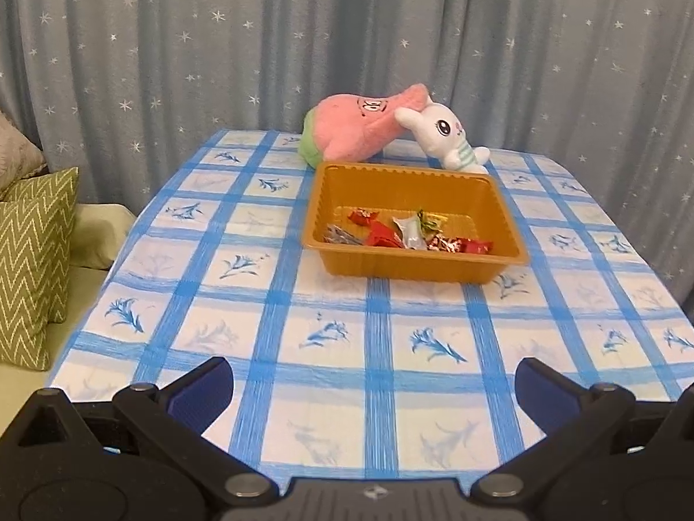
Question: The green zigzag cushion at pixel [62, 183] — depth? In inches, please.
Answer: 32.3 inches

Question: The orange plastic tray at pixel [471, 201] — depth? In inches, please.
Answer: 25.8 inches

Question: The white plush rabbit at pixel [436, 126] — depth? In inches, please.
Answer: 27.3 inches

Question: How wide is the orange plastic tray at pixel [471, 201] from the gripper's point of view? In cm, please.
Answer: 26.8 centimeters

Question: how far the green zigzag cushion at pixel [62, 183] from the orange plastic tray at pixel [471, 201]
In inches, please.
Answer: 35.9 inches

